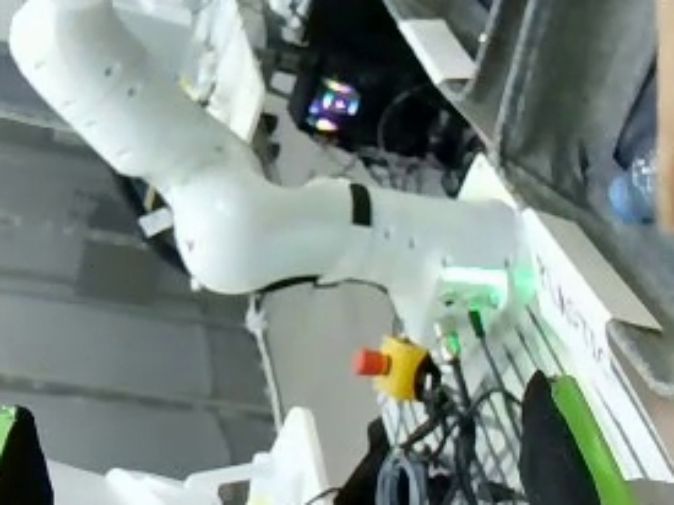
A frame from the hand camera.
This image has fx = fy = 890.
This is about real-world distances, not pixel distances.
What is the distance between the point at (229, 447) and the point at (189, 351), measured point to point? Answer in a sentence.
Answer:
Going straight from the point at (229, 447) to the point at (189, 351) covers 0.59 metres.
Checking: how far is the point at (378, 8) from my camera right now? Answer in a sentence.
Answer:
Looking through the camera, the point at (378, 8) is about 2.20 metres away.
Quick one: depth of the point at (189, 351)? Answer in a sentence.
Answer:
Along the camera's viewing axis, the point at (189, 351) is 4.38 metres out.
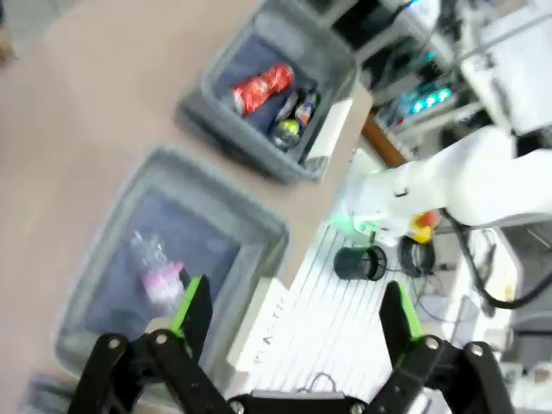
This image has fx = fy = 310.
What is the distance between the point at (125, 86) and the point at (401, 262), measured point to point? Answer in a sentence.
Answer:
Going straight from the point at (125, 86) to the point at (401, 262) covers 0.80 metres.
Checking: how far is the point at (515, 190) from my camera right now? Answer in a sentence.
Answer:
Looking through the camera, the point at (515, 190) is about 0.41 metres away.
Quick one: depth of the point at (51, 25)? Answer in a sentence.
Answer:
Along the camera's viewing axis, the point at (51, 25) is 0.36 metres out.
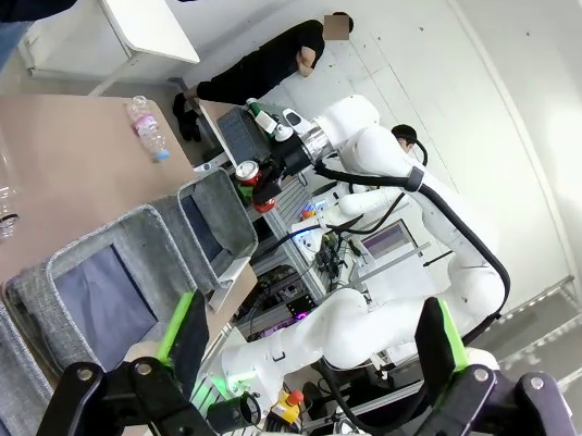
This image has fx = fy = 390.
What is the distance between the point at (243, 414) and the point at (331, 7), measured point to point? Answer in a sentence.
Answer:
Going straight from the point at (243, 414) to the point at (331, 7) covers 3.15 metres.
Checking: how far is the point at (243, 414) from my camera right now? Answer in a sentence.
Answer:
Looking through the camera, the point at (243, 414) is about 0.83 metres away.
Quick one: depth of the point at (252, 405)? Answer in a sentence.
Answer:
Along the camera's viewing axis, the point at (252, 405) is 0.86 metres out.
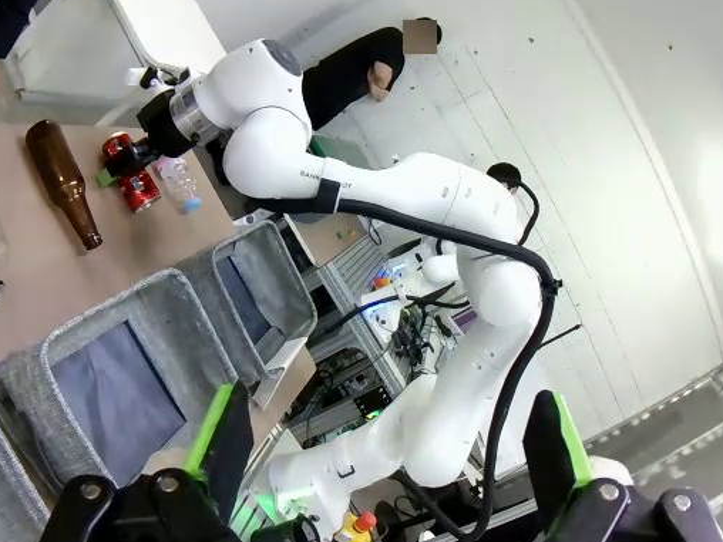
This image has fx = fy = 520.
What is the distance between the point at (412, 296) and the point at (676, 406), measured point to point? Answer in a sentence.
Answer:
Going straight from the point at (412, 296) to the point at (676, 406) covers 2.49 metres.
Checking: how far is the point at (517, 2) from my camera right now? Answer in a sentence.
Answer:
Looking through the camera, the point at (517, 2) is about 2.93 metres away.
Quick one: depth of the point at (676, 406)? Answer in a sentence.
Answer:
Along the camera's viewing axis, the point at (676, 406) is 3.18 metres out.
